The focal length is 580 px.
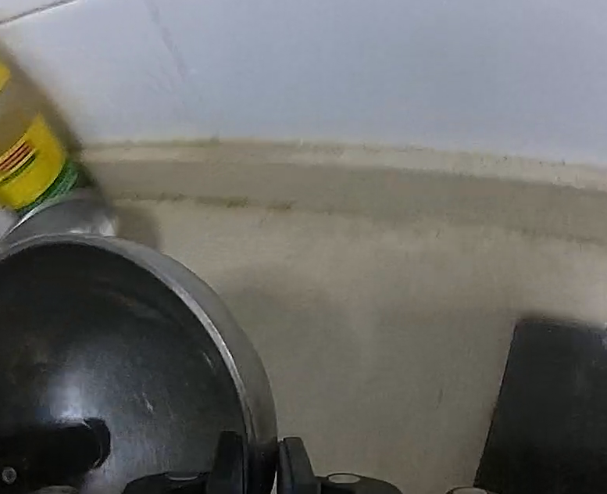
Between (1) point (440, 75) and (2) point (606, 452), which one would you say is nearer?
(2) point (606, 452)

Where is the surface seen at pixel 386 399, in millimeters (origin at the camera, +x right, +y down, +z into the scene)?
(42, 76, 293)

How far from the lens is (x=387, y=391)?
296 mm

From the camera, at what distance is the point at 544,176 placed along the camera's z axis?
0.996 feet

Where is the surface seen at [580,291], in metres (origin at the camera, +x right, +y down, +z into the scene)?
(0.150, 0.021, 0.300)

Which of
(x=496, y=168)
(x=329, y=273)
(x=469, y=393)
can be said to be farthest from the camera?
(x=329, y=273)

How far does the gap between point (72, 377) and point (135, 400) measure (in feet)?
0.073

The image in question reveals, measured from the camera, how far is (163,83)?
14.40 inches

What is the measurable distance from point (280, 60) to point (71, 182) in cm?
19.3

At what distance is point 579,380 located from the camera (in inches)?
10.40

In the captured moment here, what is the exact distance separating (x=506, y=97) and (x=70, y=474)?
0.261 meters

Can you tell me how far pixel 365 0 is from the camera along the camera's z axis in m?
0.275

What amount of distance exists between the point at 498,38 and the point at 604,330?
153 millimetres

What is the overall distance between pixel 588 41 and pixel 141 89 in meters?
0.273

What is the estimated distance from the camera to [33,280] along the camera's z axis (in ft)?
0.530

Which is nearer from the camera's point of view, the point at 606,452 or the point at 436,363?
the point at 606,452

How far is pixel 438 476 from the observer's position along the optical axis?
258 millimetres

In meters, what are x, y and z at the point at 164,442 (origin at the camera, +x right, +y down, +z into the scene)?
(-0.042, 0.059, 0.171)

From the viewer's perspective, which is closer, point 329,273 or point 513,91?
point 513,91

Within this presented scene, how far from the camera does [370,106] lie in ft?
1.075

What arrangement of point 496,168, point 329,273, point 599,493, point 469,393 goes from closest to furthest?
point 599,493 < point 469,393 < point 496,168 < point 329,273

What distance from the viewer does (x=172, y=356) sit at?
0.166 m

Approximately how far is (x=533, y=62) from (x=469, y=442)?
18.4cm
